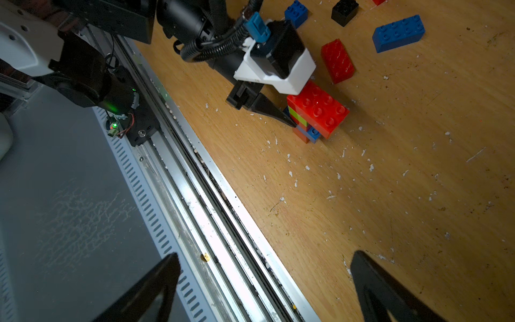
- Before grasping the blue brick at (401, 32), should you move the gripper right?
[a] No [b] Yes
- [b]
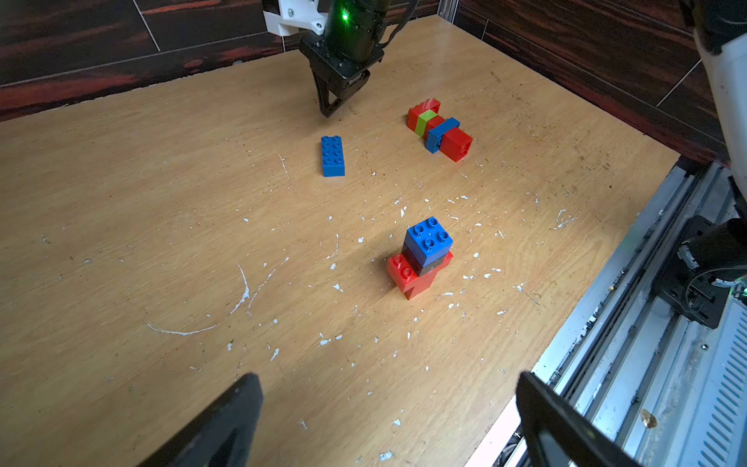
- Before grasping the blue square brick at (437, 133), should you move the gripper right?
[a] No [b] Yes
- [b]
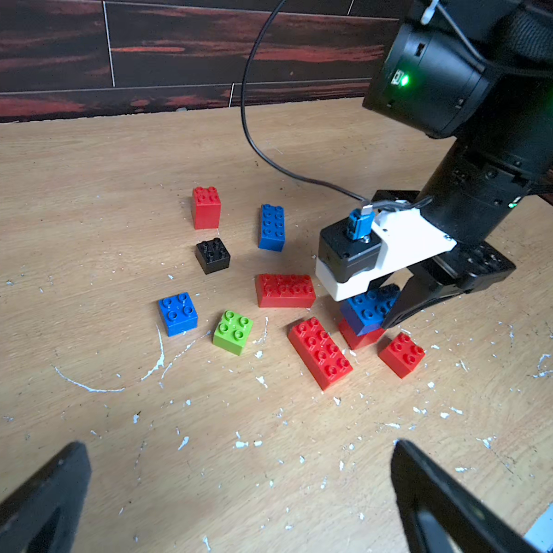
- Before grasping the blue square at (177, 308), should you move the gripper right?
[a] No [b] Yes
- [a]
